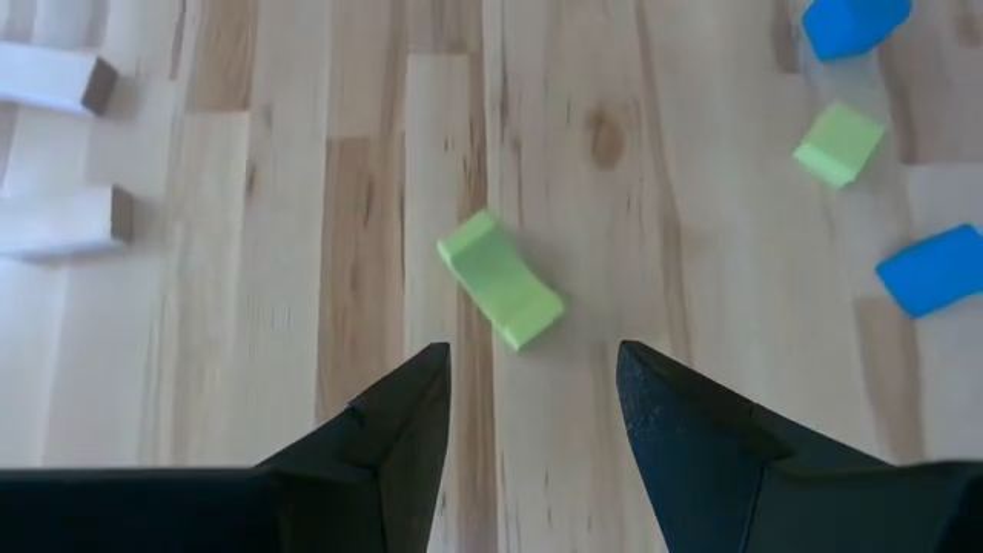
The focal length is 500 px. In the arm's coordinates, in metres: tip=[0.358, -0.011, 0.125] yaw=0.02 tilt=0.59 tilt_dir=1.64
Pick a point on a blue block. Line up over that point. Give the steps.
Blue block: pixel (930, 275)
Spot straight below the gripper: (527, 388)
Offset right in the picture ≈ 0.191 m
Offset up in the picture ≈ 0.050 m
Picture right, in the arm's axes = (cos(yaw), sin(yaw)) = (cos(0.02), sin(0.02)) = (1.000, 0.020)
Picture up, in the arm's axes = (-sin(yaw), cos(yaw)) = (-0.020, 1.000)
Move = offset right × picture right + offset up × picture up = 0.191 × (1.000, 0.020) + 0.050 × (-0.020, 1.000) = (0.190, 0.054) m
Goal = tip + move = (0.358, -0.011) + (0.190, 0.054) = (0.548, 0.043) m
Distance to move = √(0.190² + 0.054²) = 0.198 m
Lined up to begin with (within 0.02 m)? 0.198 ≥ 0.02, so no
